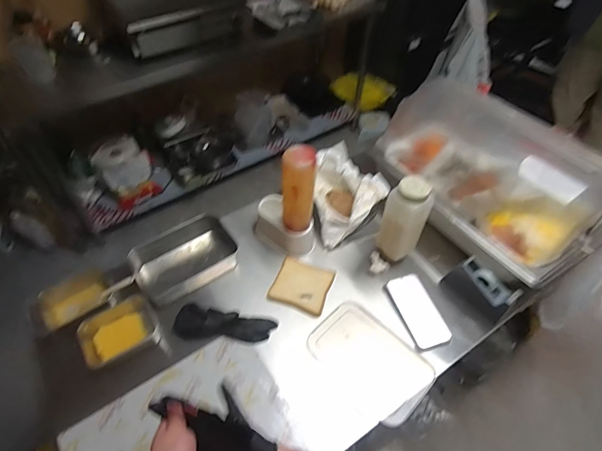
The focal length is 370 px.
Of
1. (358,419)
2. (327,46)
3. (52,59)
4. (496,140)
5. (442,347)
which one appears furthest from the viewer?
(327,46)

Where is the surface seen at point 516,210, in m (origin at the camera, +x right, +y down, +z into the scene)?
(0.529, -0.037, 0.948)

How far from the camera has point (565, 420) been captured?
148.6 centimetres

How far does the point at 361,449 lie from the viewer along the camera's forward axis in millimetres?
1007

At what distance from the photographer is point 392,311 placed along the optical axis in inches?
33.27

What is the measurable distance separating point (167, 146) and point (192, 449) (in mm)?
2198

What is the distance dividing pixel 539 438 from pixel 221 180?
208.2 cm

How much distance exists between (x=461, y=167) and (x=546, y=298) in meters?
0.54

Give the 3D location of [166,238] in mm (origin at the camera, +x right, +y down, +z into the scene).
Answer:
(-340, 32, 929)

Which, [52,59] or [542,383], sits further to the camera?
[52,59]

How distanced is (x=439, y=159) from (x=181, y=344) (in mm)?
780

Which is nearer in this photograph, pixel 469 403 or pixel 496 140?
pixel 496 140

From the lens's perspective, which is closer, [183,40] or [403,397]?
[403,397]

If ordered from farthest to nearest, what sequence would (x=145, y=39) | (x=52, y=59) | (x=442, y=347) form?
(x=52, y=59)
(x=145, y=39)
(x=442, y=347)

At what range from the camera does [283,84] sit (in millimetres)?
2774

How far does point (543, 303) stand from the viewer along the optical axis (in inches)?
49.25

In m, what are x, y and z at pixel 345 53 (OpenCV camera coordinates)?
(0.299, -1.180, 2.591)

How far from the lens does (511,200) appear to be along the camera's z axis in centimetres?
94.9

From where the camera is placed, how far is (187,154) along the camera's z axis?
7.845 ft

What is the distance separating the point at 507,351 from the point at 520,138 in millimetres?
755

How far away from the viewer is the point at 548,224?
3.012 ft

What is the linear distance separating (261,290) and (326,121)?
215.1 centimetres

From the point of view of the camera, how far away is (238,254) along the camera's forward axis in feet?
3.03
